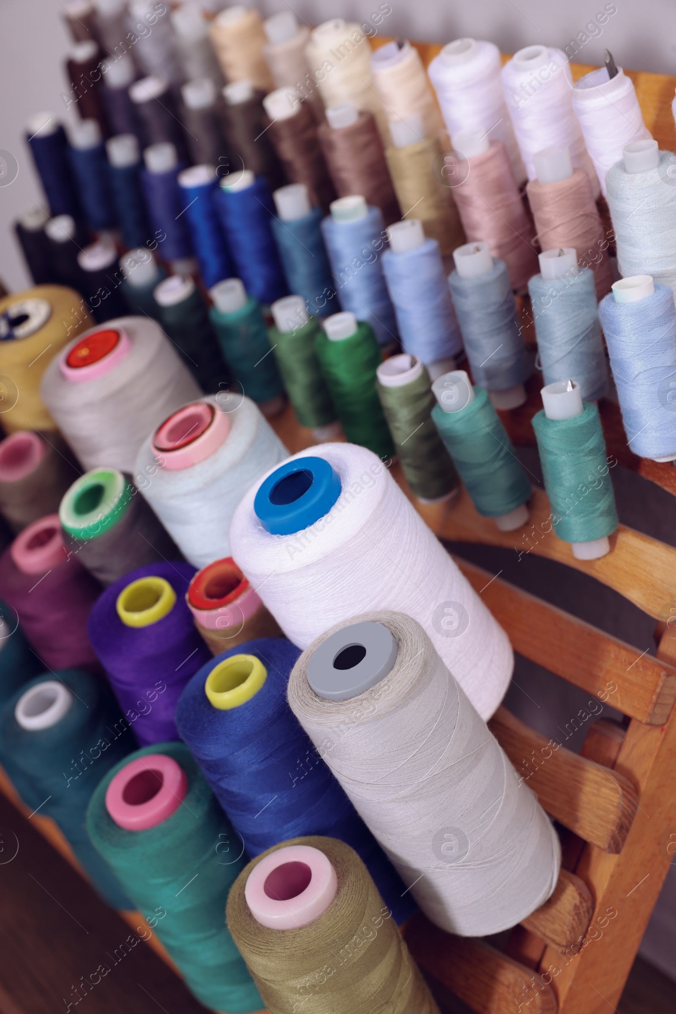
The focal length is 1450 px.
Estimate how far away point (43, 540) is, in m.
0.63
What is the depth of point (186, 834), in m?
0.51
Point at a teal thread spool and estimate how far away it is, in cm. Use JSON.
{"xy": [576, 469], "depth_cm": 50.5}
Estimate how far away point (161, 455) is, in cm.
55.8
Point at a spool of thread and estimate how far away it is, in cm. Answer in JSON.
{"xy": [428, 778], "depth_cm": 45.8}
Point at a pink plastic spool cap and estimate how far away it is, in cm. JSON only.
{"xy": [291, 887], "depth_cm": 47.2}
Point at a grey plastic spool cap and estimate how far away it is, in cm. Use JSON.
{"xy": [352, 661], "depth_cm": 45.9}
